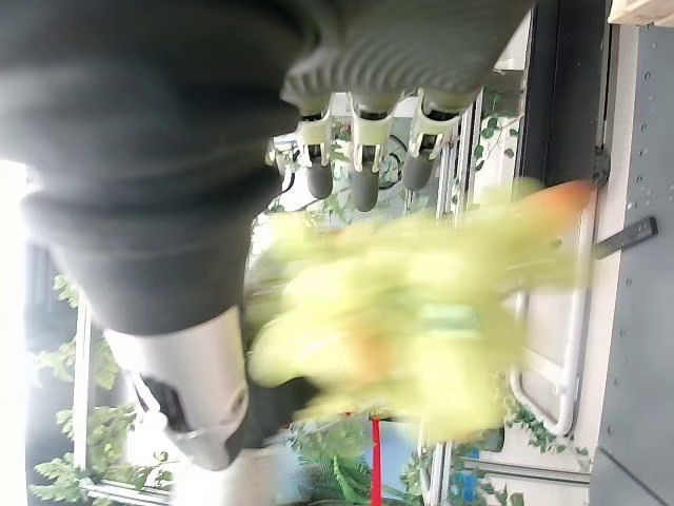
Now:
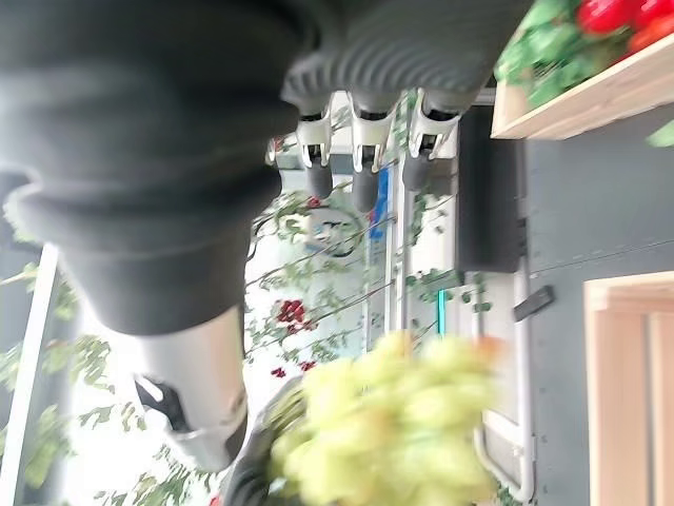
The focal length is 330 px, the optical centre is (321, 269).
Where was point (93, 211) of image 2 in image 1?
on the gripper
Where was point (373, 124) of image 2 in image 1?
on the gripper
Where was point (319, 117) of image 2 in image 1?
on the gripper
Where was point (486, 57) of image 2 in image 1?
on the gripper
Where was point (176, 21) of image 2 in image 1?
on the gripper
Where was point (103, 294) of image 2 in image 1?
on the gripper
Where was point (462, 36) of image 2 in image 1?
on the gripper
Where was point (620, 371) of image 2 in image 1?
out of view
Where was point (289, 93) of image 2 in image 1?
on the gripper
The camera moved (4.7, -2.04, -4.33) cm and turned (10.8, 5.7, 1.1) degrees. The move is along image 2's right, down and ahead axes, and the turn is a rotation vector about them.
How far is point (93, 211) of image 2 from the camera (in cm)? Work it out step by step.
Same point in image 1: it moves with the camera, so can't triangulate
Depth ≈ 5.7 cm
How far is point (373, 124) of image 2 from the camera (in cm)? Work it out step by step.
Same point in image 1: it moves with the camera, so can't triangulate
Depth ≈ 15.5 cm
